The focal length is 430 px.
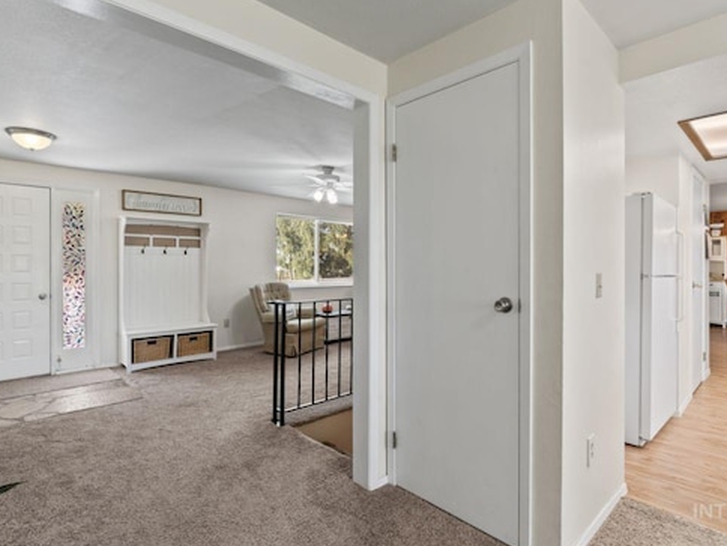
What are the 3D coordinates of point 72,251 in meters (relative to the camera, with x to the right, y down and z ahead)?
(-3.19, -0.24, 4.96)

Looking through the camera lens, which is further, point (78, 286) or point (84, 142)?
point (78, 286)

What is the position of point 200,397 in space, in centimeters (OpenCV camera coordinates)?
(-144, 110, 395)

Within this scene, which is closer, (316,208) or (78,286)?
(78,286)

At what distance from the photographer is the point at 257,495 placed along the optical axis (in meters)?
2.28

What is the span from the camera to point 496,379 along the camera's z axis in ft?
6.14

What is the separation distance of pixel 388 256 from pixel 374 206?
0.90 ft

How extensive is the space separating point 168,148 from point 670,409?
4713 millimetres

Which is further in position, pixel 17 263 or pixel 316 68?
pixel 17 263

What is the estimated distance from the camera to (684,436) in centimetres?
294

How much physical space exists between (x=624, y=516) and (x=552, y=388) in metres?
0.94

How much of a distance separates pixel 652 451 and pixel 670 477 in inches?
14.2

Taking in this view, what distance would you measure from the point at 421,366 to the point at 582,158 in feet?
3.99

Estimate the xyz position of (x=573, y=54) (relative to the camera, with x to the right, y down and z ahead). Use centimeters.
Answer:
(86, -89, 172)

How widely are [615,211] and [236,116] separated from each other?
258 cm

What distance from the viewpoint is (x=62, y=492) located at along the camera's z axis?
236 cm

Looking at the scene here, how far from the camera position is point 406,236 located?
7.38ft

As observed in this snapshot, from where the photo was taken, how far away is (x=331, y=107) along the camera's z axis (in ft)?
9.82

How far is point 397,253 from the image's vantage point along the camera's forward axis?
2.30 metres

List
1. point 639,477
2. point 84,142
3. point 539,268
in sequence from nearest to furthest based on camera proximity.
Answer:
point 539,268, point 639,477, point 84,142

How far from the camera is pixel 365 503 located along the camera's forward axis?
2168 mm

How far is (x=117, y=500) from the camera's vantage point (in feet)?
7.45

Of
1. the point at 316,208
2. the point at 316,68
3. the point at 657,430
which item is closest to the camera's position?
the point at 316,68
